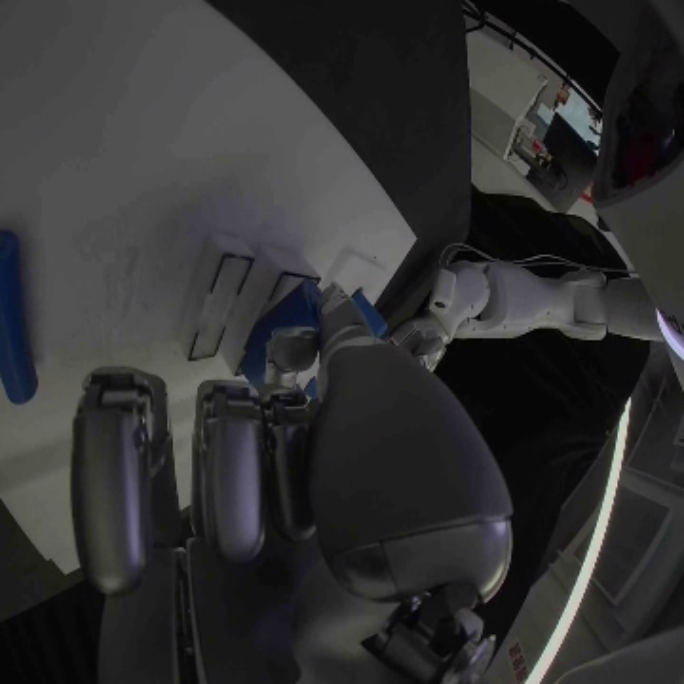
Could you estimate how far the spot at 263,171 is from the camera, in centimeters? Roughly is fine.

10

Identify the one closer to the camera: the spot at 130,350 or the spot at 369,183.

spot at 130,350

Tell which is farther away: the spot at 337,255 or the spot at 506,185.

spot at 506,185

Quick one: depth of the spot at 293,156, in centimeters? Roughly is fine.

11

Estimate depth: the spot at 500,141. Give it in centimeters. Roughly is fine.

124

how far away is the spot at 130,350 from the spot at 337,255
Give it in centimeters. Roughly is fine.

15

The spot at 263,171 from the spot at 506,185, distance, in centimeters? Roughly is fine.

175

